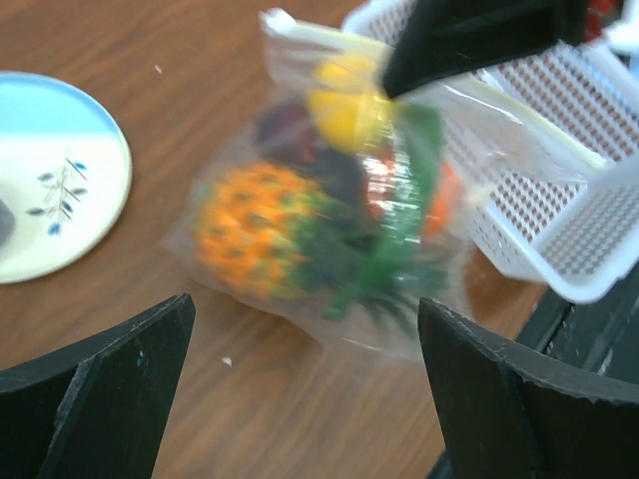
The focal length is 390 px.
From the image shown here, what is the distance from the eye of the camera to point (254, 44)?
46.2cm

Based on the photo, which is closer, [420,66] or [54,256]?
[420,66]

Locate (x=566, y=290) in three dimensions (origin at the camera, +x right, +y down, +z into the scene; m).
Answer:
(0.210, 0.042, 0.337)

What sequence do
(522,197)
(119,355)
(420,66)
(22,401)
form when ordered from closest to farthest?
(22,401) → (119,355) → (420,66) → (522,197)

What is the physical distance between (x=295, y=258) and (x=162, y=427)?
14.0 centimetres

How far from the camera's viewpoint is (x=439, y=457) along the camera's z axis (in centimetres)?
37.9

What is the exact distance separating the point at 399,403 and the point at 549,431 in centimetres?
34.5

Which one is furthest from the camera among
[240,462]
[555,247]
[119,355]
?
[555,247]

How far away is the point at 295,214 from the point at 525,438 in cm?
19.2

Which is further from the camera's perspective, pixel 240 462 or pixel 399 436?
pixel 399 436

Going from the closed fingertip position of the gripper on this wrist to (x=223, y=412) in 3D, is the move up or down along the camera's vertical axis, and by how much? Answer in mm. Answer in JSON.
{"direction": "down", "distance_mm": 129}

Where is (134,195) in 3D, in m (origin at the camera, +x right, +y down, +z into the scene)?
(-0.191, -0.047, 0.385)

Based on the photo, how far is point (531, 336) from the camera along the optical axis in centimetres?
43.2

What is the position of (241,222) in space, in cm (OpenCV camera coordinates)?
(-5.6, -1.4, 25.5)

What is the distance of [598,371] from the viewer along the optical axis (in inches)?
17.03

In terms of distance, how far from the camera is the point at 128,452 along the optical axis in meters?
0.100

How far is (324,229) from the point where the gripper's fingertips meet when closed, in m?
0.100

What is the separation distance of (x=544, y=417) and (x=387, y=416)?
342 millimetres

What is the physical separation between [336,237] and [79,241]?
0.260 meters

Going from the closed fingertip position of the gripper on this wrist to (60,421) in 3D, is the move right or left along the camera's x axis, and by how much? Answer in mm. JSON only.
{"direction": "left", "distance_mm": 43}

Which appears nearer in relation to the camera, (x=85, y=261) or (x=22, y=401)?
(x=22, y=401)

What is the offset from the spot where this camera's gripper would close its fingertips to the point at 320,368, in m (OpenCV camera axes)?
(0.003, 0.098, 0.229)

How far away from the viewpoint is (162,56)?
1.419 ft

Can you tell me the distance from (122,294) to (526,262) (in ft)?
1.223

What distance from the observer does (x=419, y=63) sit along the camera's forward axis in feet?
0.604

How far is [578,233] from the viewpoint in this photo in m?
0.433

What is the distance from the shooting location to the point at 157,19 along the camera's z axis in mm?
444
